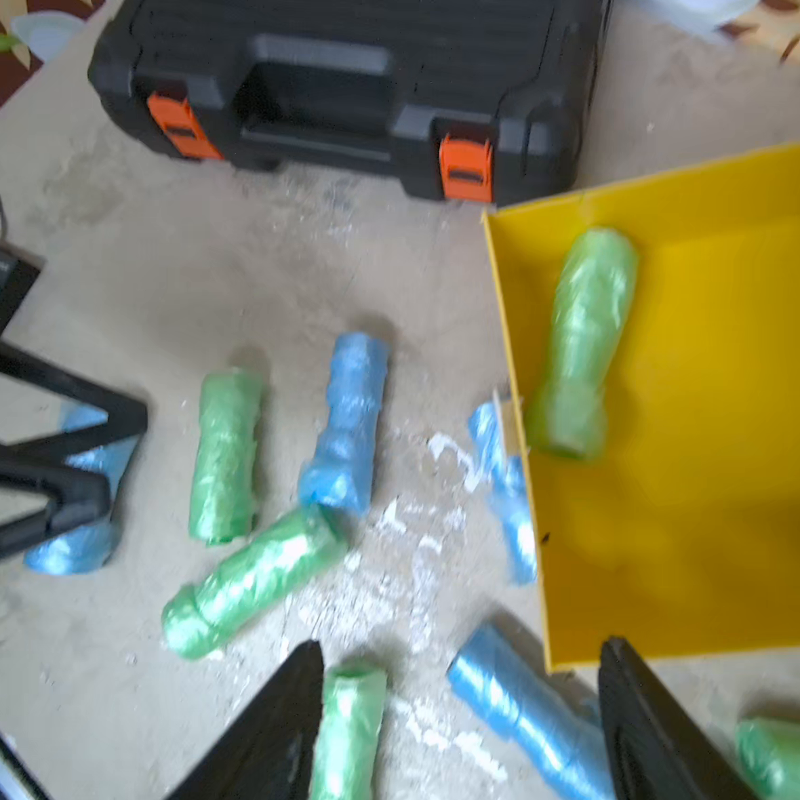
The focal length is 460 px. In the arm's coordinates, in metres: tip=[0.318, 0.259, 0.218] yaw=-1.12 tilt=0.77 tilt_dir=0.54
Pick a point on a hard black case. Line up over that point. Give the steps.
Hard black case: at (346, 72)
Where the gripper would land: (486, 593)
Error right in the picture ≈ -0.094 m
Error up in the picture ≈ 0.322 m
Picture right, in the arm's axes = (cos(yaw), sin(yaw)) = (cos(-1.12), sin(-1.12)) = (0.436, -0.900)
Picture up, in the arm's axes = (-sin(yaw), cos(yaw)) = (0.900, 0.436)
Move = error right × picture right + error up × picture up = -0.094 × (0.436, -0.900) + 0.322 × (0.900, 0.436) = (0.249, 0.225) m
New position = tip + move = (0.318, 0.259) + (0.249, 0.225) = (0.567, 0.484) m
Distance to move = √(0.249² + 0.225²) = 0.336 m
Already lined up (within 0.02 m)? 0.336 ≥ 0.02, so no
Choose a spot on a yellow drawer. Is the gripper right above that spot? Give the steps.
Yellow drawer: at (763, 492)
Where the gripper would land: (486, 593)
Error right in the picture ≈ 0.138 m
Error up in the picture ≈ 0.051 m
Picture right, in the arm's axes = (cos(yaw), sin(yaw)) = (cos(-1.12), sin(-1.12)) = (0.436, -0.900)
Picture up, in the arm's axes = (-sin(yaw), cos(yaw)) = (0.900, 0.436)
Move = error right × picture right + error up × picture up = 0.138 × (0.436, -0.900) + 0.051 × (0.900, 0.436) = (0.106, -0.102) m
New position = tip + move = (0.318, 0.259) + (0.106, -0.102) = (0.424, 0.157) m
Distance to move = √(0.106² + (-0.102)²) = 0.147 m
Lined up (within 0.02 m)? 0.147 ≥ 0.02, so no
